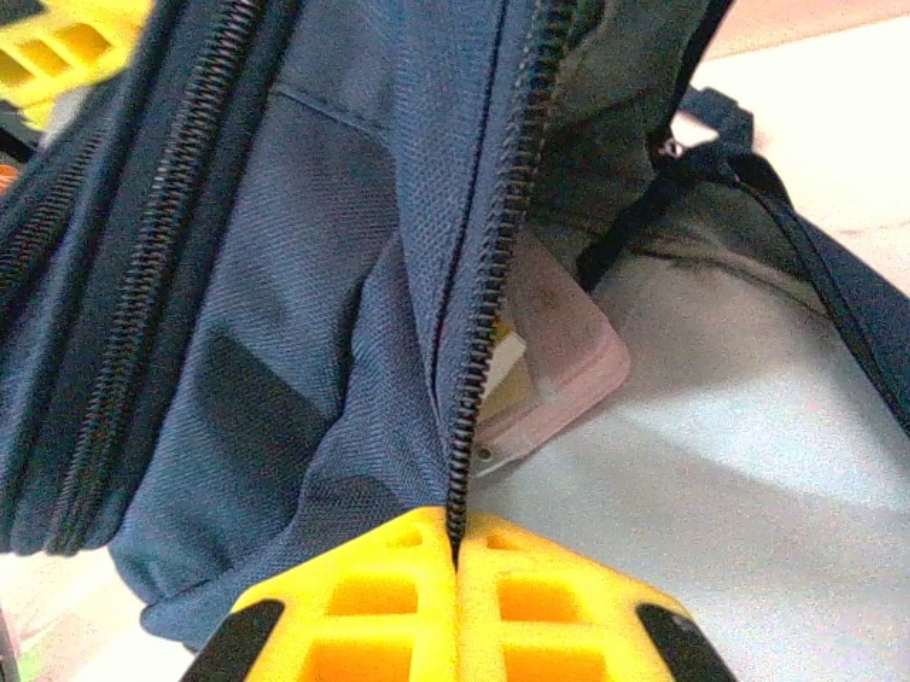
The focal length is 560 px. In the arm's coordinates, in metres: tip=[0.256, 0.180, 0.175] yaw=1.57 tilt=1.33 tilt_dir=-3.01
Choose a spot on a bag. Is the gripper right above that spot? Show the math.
Bag: at (253, 252)
Spot straight below the gripper: below the image
Offset right in the image ≈ -0.045 m
Offset up in the image ≈ 0.076 m
Image right, in the arm's axes = (cos(yaw), sin(yaw)) = (cos(1.57), sin(1.57)) = (0.001, 1.000)
Image up, in the arm's axes = (-sin(yaw), cos(yaw)) = (-1.000, 0.001)
Move = offset right × image right + offset up × image up = -0.045 × (0.001, 1.000) + 0.076 × (-1.000, 0.001) = (-0.076, -0.045) m
New position = tip + move = (0.256, 0.180) + (-0.076, -0.045) = (0.180, 0.135) m
Distance to move = √((-0.076)² + (-0.045)²) = 0.088 m
Lined up (within 0.02 m)? 0.088 ≥ 0.02, so no
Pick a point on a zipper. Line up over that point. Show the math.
Zipper: at (115, 401)
Spot straight below the gripper: below the image
Offset right in the image ≈ -0.087 m
Offset up in the image ≈ 0.047 m
Image right, in the arm's axes = (cos(yaw), sin(yaw)) = (cos(1.57), sin(1.57)) = (0.001, 1.000)
Image up, in the arm's axes = (-sin(yaw), cos(yaw)) = (-1.000, 0.001)
Move = offset right × image right + offset up × image up = -0.087 × (0.001, 1.000) + 0.047 × (-1.000, 0.001) = (-0.047, -0.087) m
New position = tip + move = (0.256, 0.180) + (-0.047, -0.087) = (0.209, 0.093) m
Distance to move = √((-0.047)² + (-0.087)²) = 0.099 m
Already lined up (within 0.02 m)? 0.099 ≥ 0.02, so no
